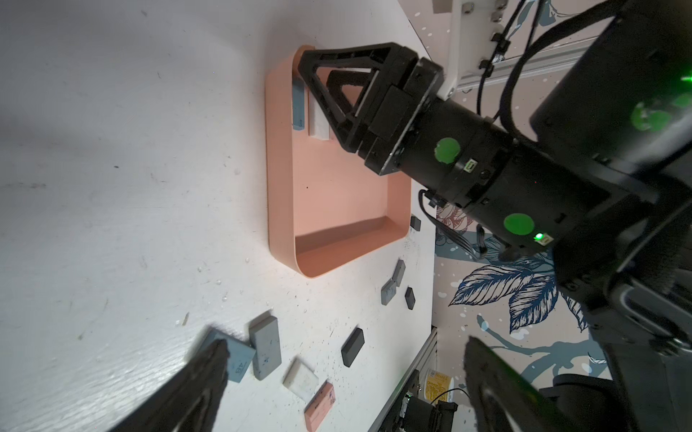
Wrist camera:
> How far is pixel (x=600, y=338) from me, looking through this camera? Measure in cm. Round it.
~15 cm
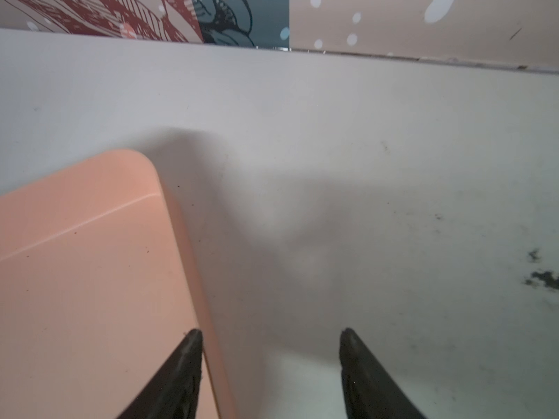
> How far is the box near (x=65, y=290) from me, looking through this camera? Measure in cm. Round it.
~14 cm
